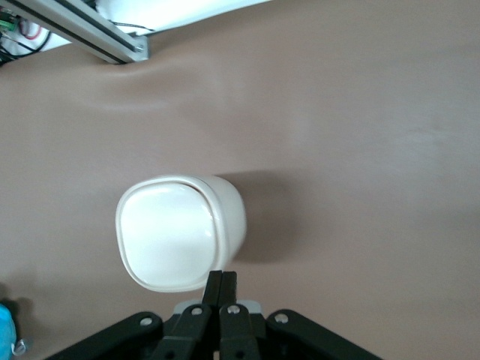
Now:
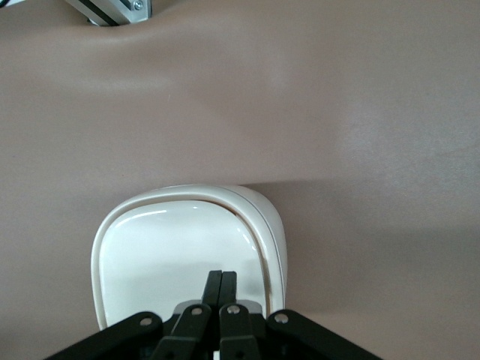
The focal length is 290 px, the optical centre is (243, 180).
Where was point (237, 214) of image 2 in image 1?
[198, 189]
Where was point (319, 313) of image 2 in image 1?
[270, 261]
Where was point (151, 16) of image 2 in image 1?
[149, 57]
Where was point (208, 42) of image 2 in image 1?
[189, 74]
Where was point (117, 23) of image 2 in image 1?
[125, 62]
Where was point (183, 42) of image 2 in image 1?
[172, 74]
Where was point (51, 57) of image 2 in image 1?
[79, 86]
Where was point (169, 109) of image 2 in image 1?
[163, 123]
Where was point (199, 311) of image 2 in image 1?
on the gripper
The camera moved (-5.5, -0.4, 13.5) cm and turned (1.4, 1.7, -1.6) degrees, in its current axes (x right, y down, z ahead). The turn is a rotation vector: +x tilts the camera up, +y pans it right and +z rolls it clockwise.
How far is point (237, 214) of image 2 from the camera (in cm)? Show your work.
Same point in image 1: (198, 189)
Lens distortion: small
With the camera's turn undone = (198, 189) rotated by (-1.4, -1.7, 1.6) degrees = (189, 195)
Parallax in x = 189 − 237 = -48 px
Pixels from centre = 189 − 243 = -54 px
Depth = (focal length × move right − pixels from centre × move ahead) / parallax = (290 × (-5.5) − (-54) × 13.5) / (-48) = (-1595 − (-729)) / (-48) = -866 / (-48) = 18.0 cm
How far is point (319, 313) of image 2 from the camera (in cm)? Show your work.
Same point in image 1: (270, 261)
Lens distortion: small
With the camera's turn undone = (270, 261) rotated by (-1.4, -1.7, 1.6) degrees = (259, 269)
Parallax in x = 259 − 319 = -60 px
Pixels from centre = 259 − 243 = 16 px
Depth = (focal length × move right − pixels from centre × move ahead) / parallax = (290 × (-5.5) − 16 × 13.5) / (-60) = (-1595 − 216) / (-60) = -1811 / (-60) = 30.2 cm
